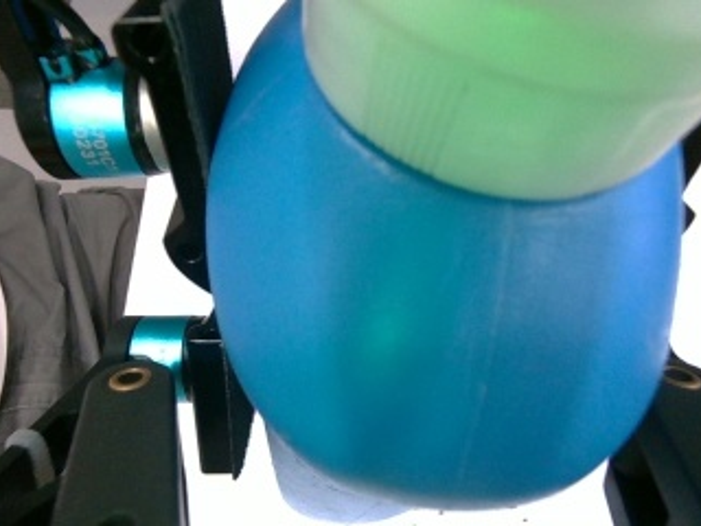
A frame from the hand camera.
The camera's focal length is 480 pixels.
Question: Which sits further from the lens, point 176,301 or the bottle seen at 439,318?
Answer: Point 176,301.

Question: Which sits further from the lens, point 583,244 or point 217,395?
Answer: Point 217,395.

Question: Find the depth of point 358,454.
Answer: Roughly 0.05m.

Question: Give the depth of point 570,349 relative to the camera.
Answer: Roughly 0.05m.

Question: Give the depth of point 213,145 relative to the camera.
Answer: Roughly 0.06m.

